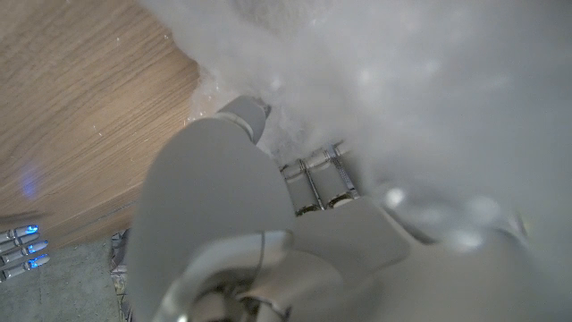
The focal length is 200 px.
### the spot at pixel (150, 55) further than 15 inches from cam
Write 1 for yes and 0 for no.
0

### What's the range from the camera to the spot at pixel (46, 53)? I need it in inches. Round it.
6

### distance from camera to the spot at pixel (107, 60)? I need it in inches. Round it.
6

